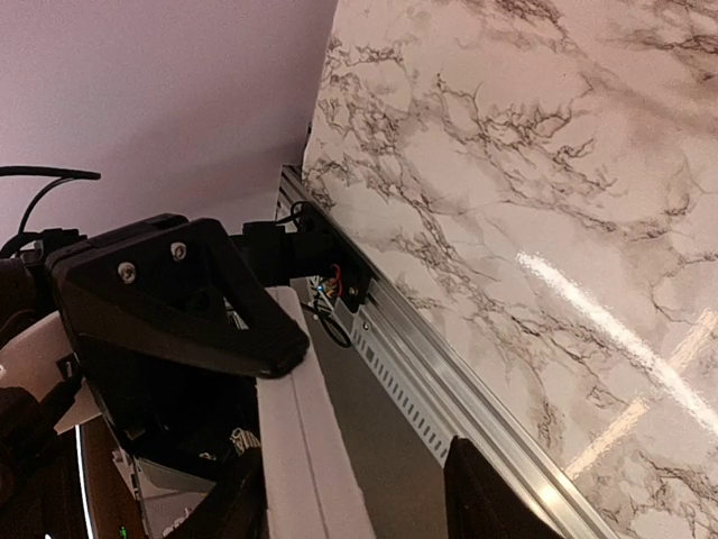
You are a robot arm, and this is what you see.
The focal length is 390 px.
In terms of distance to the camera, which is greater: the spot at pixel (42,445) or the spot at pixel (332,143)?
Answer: spot at pixel (332,143)
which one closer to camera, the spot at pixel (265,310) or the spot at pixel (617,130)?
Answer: spot at pixel (265,310)
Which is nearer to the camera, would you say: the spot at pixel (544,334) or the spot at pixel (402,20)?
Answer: spot at pixel (544,334)
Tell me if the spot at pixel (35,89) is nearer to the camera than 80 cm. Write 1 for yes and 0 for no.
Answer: 1
